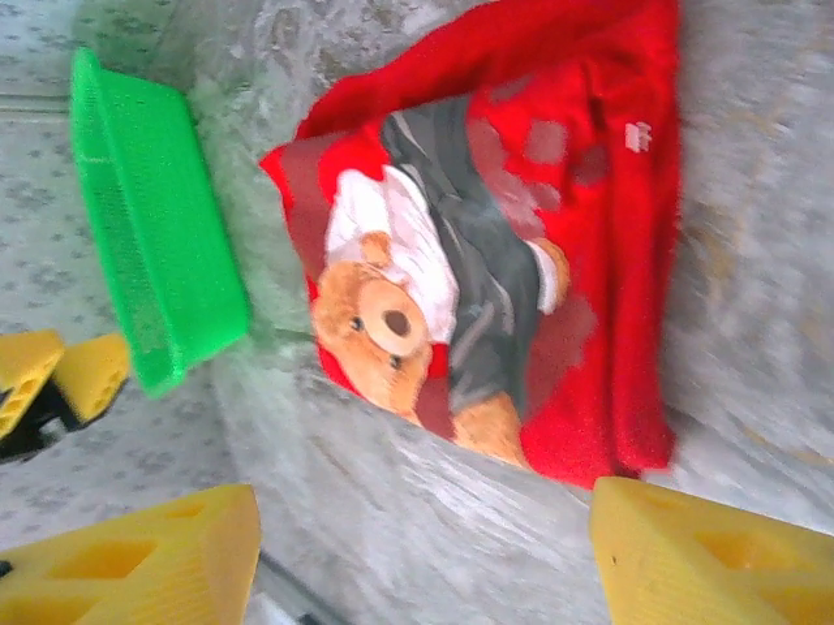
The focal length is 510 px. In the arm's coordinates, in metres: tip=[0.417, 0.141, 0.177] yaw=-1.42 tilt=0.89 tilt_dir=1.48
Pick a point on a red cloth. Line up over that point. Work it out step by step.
Red cloth: at (601, 57)
Where the gripper would land: (747, 332)
Error right in the picture: about -0.048 m
Error up in the picture: about 0.099 m
Picture right, in the arm's axes = (cos(yaw), sin(yaw)) = (cos(-1.42), sin(-1.42)) = (0.150, -0.989)
Picture up, in the arm's axes = (-sin(yaw), cos(yaw)) = (0.989, 0.150)
Move = error right * picture right + error up * picture up = -0.048 * (0.150, -0.989) + 0.099 * (0.989, 0.150) = (0.091, 0.062) m
Target = tip + move = (0.417, 0.141) + (0.091, 0.062) = (0.508, 0.203) m
Length of the move = sqrt(0.091^2 + 0.062^2) = 0.110 m
Lined up before moving (within 0.02 m)? 0.110 >= 0.02, so no
